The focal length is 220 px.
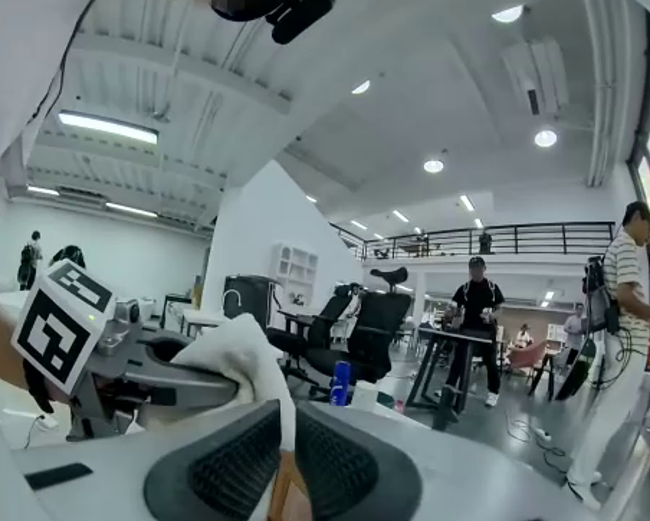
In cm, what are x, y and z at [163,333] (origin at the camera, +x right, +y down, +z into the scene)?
(-17.4, 7.6, 18.3)

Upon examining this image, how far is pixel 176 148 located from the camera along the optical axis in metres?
2.875

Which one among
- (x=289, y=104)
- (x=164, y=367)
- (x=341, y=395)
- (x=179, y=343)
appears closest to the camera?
(x=164, y=367)

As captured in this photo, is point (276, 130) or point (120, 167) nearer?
point (276, 130)

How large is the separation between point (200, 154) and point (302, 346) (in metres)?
3.401

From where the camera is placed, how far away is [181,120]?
7.357 ft

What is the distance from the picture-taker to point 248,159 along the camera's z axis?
9.788 feet

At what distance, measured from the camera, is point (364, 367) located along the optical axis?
1.669m

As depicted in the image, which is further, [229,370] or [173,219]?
[173,219]

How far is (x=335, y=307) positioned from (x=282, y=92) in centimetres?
236.3

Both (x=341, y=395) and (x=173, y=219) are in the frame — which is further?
(x=173, y=219)

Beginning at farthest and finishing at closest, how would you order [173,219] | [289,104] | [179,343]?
[173,219] > [289,104] > [179,343]

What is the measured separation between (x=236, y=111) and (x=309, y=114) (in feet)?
3.048

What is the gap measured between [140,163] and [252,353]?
176.87 inches

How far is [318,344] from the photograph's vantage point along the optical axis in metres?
2.026

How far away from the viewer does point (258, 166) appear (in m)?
2.984

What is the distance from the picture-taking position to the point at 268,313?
297.5 centimetres

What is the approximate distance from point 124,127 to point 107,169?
2782 millimetres

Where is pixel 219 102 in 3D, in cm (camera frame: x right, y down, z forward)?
(-111.5, -185.0, 203.8)

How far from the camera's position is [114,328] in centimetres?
12.4

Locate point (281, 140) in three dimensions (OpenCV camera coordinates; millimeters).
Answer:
(-480, -1452, 2423)

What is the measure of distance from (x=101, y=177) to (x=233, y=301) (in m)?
4.864

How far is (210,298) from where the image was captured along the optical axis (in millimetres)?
3077
